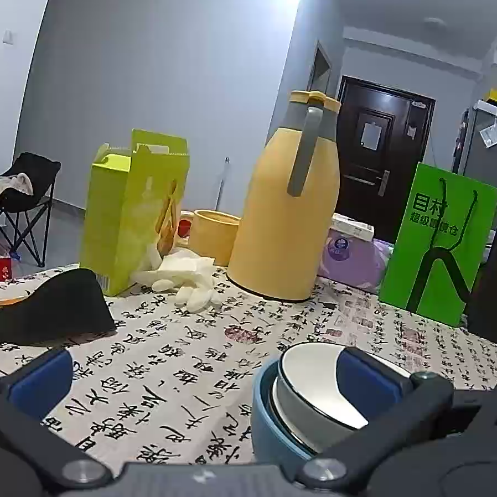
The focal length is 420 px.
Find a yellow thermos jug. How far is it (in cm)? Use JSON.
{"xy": [295, 181], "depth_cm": 57.5}
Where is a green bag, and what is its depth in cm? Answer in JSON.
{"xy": [449, 216], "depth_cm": 68.8}
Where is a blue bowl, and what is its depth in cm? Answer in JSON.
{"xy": [273, 446], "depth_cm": 21.7}
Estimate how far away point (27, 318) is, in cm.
38.5
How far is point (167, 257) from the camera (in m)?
0.618
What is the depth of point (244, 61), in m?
3.008
